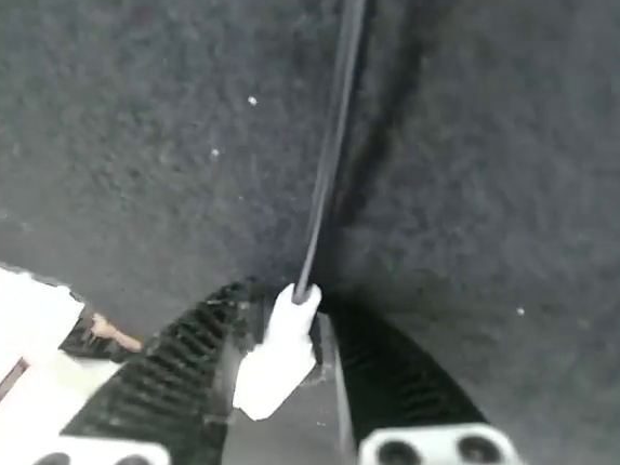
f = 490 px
**Guess how far point x=522, y=362 is from the lens. A rough figure will do.**
11 centimetres

**how far is it point x=81, y=233 to point x=61, y=101
A rough figure will do.**
5 centimetres

**How much farther off is point x=259, y=230 than point x=176, y=394? A rough figure will do.**
2 centimetres

**How far into the scene is point x=116, y=114, counting from the camera? A rough figure will do.**
10 centimetres

**Point x=61, y=101 — depth? A rough figure will do.**
11 centimetres

